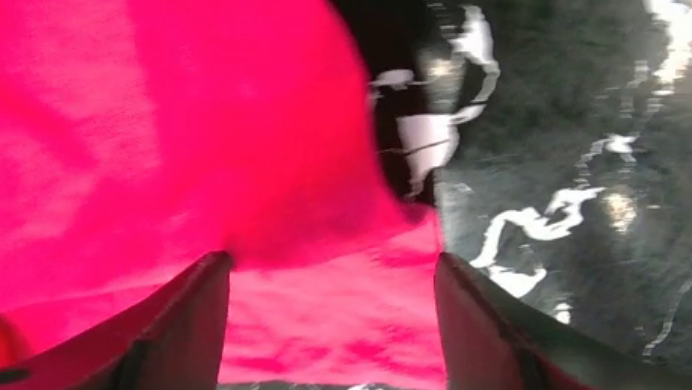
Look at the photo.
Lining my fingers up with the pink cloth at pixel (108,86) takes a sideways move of 6 centimetres to the left.
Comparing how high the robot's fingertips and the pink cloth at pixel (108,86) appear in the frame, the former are lower.
